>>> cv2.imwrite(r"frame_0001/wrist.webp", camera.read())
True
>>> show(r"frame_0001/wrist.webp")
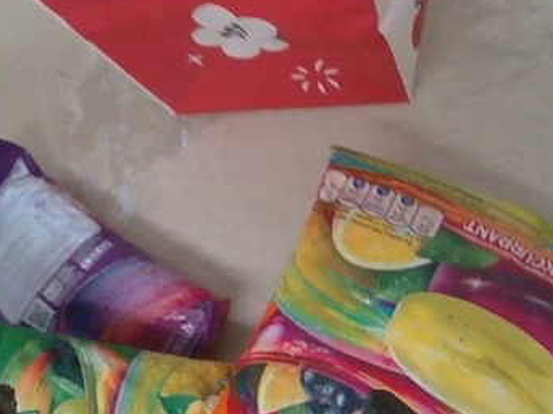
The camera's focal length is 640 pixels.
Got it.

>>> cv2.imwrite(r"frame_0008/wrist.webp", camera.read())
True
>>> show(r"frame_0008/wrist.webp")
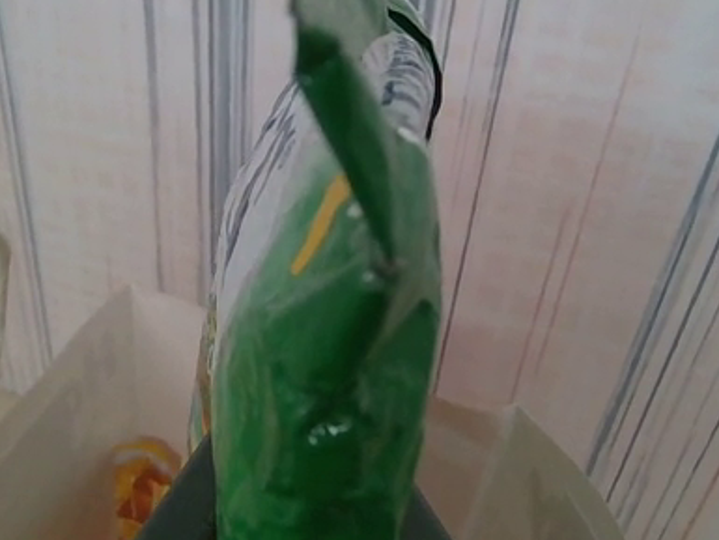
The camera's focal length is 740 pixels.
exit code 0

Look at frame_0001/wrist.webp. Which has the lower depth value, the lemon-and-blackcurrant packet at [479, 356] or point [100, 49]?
The lemon-and-blackcurrant packet at [479, 356] is closer.
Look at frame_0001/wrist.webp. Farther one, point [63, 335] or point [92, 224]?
Point [92, 224] sits farther back.
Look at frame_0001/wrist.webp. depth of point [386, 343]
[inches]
The camera is 7.9 inches from point [386, 343].
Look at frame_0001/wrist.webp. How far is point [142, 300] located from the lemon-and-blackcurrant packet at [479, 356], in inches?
About 4.9 inches apart.
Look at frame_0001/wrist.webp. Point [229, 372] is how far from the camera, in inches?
That's 9.2 inches.
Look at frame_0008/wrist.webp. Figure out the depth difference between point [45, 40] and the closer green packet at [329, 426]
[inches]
Close to 11.0 inches.
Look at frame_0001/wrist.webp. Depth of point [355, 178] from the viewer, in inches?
Its depth is about 8.6 inches.
